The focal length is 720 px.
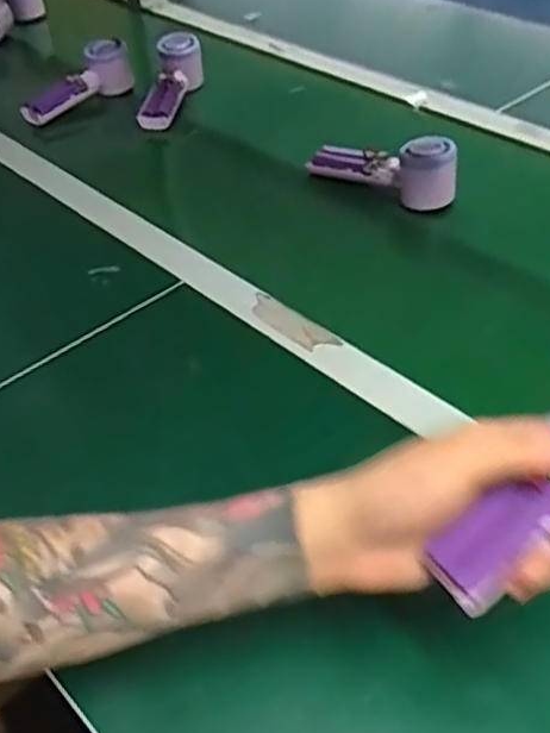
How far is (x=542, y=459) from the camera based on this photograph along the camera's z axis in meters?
0.342

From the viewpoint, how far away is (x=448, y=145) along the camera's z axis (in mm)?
732

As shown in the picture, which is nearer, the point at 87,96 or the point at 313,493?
the point at 313,493

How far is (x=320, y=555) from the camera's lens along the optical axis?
13.85 inches

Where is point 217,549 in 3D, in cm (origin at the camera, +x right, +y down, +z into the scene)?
(-2.9, 9.1, 35.3)

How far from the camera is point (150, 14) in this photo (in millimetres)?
1187

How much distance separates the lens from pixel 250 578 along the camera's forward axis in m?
0.357

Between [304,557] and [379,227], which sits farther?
[379,227]

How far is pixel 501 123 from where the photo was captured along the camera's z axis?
0.898 metres

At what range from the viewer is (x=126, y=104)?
3.306 ft

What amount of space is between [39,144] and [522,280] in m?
0.618

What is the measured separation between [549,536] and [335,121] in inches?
37.64

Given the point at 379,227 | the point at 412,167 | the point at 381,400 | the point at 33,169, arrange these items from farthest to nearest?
the point at 33,169 → the point at 379,227 → the point at 412,167 → the point at 381,400

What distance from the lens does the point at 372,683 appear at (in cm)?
39.1

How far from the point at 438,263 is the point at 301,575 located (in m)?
0.545

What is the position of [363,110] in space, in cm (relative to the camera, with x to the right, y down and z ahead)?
(13.5, -39.1, 116.4)

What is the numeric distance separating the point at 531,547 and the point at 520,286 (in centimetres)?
53.8

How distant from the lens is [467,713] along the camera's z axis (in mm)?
380

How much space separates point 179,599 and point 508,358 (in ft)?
2.042

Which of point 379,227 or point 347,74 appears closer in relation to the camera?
point 379,227

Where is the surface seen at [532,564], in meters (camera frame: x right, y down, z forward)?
(0.121, 0.093, 0.337)

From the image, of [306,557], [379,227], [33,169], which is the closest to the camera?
[306,557]
